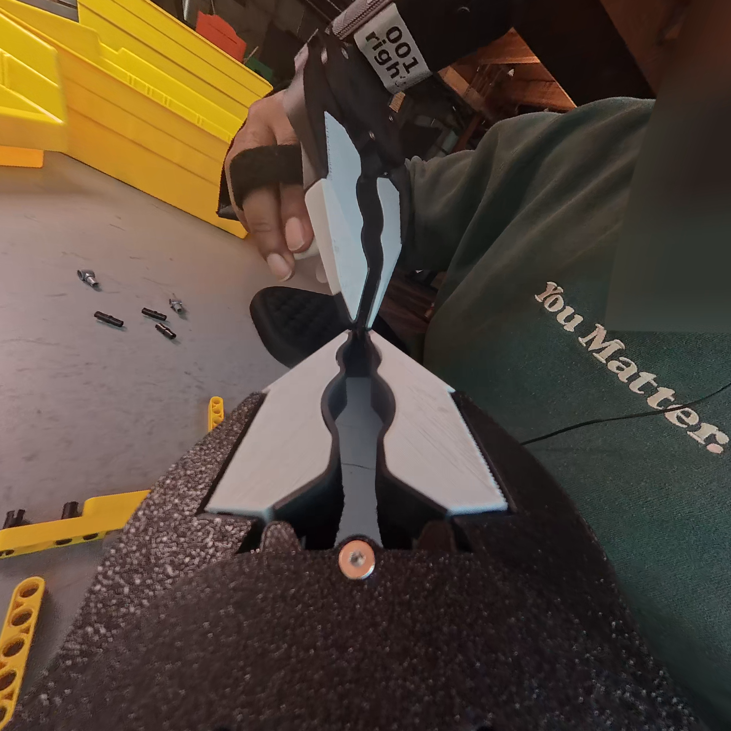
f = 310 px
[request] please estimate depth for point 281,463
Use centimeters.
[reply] 7.3 centimeters.
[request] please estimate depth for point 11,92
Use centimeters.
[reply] 28.0 centimeters.
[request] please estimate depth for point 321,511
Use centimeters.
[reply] 7.2 centimeters.
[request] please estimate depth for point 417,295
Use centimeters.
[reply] 314.1 centimeters.
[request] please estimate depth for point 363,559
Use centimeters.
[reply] 5.2 centimeters.
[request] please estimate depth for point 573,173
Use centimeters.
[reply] 25.2 centimeters.
